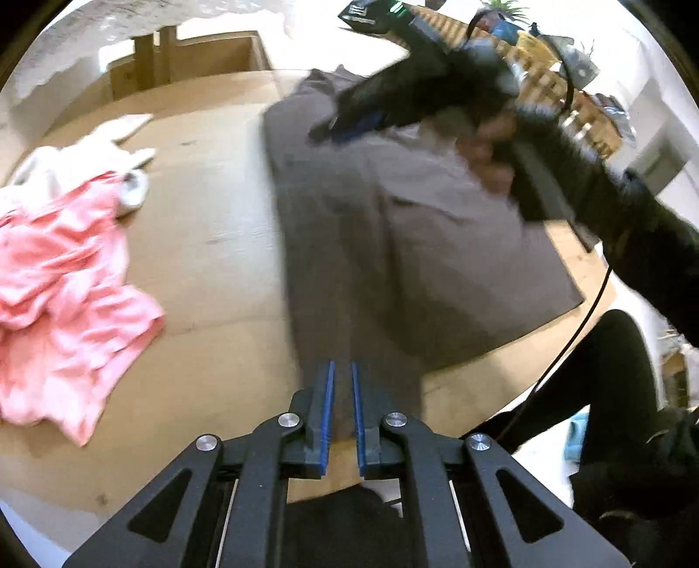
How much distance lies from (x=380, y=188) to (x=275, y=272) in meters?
0.153

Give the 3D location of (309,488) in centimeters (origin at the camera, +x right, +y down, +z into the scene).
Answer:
(-2.7, 14.0, 15.9)

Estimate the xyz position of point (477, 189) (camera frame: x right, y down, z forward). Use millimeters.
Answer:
(198, -161, 347)

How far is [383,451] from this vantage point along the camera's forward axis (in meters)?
0.070

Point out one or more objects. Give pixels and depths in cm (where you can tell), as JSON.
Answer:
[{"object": "crumpled pink garment", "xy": [66, 280]}, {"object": "wooden counter", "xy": [219, 245], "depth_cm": 22.1}]

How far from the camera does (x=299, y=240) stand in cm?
23.7

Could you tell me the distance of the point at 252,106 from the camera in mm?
328

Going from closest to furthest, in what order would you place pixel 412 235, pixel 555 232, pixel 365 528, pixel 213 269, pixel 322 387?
pixel 322 387 → pixel 365 528 → pixel 213 269 → pixel 412 235 → pixel 555 232

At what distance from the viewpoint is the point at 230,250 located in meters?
0.222

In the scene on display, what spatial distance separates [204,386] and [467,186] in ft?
1.316

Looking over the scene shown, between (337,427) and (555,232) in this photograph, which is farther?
(555,232)

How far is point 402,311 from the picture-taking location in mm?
232

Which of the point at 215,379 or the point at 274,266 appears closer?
the point at 215,379

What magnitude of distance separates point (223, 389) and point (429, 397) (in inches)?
6.49

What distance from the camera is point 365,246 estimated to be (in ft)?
0.809

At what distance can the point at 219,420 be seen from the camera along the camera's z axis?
0.165 m

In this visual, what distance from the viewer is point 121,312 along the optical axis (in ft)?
0.544

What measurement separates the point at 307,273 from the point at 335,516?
0.655 feet
